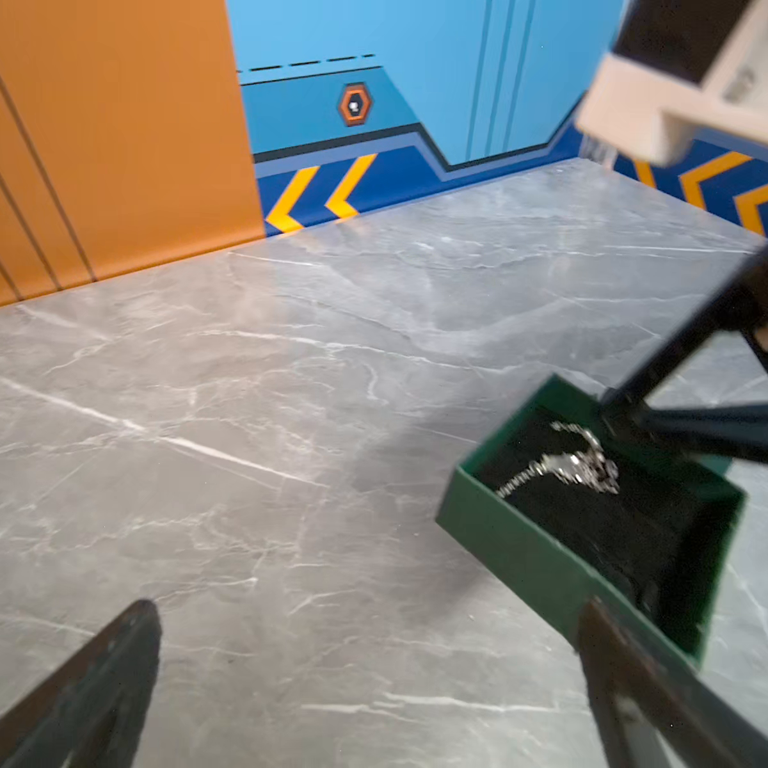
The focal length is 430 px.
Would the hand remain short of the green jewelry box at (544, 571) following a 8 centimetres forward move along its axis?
No.

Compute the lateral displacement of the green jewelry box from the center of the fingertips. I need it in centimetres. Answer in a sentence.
Seen from the wrist camera, the green jewelry box is offset from the fingertips by 5.9 centimetres right.

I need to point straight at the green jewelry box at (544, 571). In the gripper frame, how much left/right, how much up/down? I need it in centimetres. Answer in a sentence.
To line the gripper up with the green jewelry box at (544, 571) in its own frame, it should move 5.9 centimetres right and 3.3 centimetres down.

